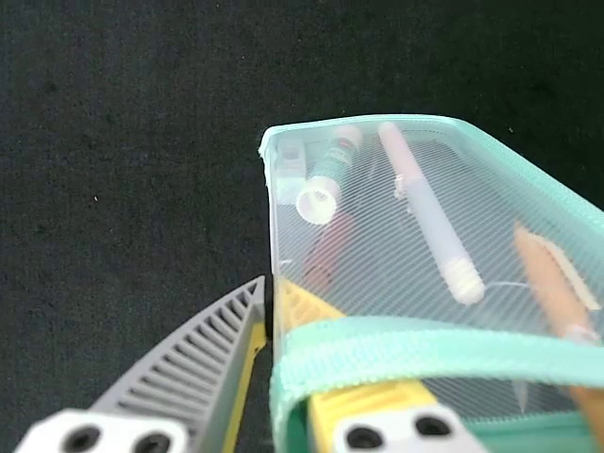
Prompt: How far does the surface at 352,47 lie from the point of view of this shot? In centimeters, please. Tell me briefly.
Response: Its depth is about 26.5 cm.

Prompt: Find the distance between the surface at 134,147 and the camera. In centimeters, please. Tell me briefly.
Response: Close to 26.9 cm.

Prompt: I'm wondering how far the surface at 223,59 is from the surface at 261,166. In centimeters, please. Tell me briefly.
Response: It's about 6.9 cm.

